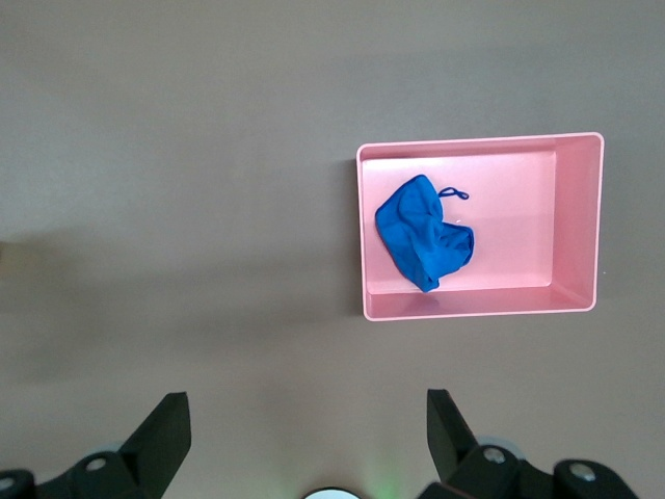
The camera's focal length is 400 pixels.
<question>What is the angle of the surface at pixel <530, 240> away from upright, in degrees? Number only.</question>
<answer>89</answer>
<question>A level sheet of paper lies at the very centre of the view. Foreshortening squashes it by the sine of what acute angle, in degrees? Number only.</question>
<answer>80</answer>
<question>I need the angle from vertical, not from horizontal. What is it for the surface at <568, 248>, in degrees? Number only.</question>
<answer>3</answer>
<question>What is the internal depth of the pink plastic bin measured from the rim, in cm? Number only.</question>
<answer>9.3</answer>
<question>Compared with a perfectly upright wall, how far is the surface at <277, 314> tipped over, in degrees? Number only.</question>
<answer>90</answer>
